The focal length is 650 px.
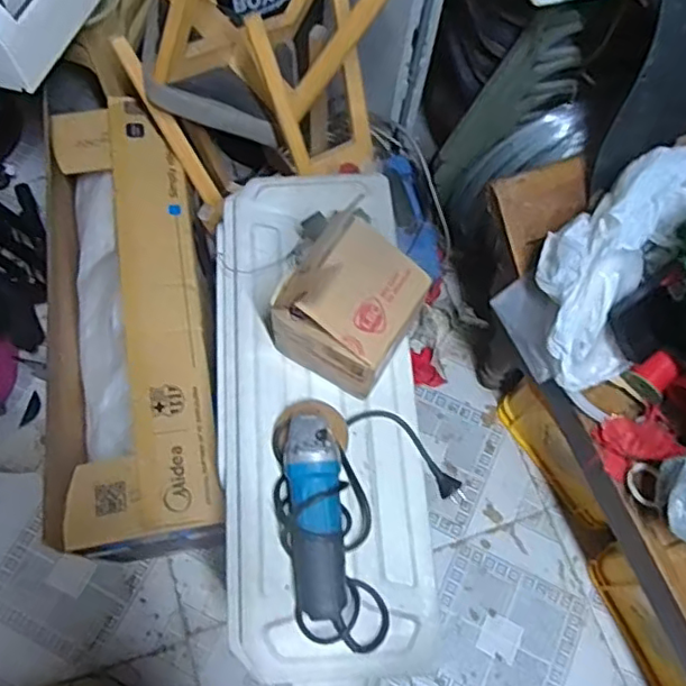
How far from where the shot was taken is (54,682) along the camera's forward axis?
124.0 centimetres

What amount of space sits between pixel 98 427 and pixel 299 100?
0.688m

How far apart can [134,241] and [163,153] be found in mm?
196

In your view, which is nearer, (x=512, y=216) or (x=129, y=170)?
(x=512, y=216)

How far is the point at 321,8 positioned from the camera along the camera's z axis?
4.475 feet

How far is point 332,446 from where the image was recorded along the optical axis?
83.9 centimetres

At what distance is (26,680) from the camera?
122.8 cm

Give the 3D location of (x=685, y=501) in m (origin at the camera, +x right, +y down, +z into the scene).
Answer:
(0.488, 0.227, 0.955)

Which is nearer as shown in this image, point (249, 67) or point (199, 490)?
point (199, 490)

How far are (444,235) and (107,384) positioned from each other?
2.687ft

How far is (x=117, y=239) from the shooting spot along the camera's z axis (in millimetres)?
1240

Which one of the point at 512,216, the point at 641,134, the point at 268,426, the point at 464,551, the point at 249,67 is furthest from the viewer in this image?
the point at 464,551

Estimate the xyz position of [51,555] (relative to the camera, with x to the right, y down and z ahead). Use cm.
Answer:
(-60.1, 43.6, 131.1)

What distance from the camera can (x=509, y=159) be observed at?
1308mm

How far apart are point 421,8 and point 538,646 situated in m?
1.284

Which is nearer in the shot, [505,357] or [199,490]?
[199,490]

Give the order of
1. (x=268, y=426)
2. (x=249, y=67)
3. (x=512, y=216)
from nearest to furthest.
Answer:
1. (x=268, y=426)
2. (x=512, y=216)
3. (x=249, y=67)

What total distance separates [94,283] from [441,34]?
880 millimetres

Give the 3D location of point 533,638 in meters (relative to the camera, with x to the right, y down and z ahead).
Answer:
(0.385, 0.600, 1.338)

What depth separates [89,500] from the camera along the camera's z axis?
41.27 inches

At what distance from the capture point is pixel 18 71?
106.1cm

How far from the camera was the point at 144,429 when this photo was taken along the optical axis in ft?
3.510

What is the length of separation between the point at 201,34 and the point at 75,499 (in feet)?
2.746
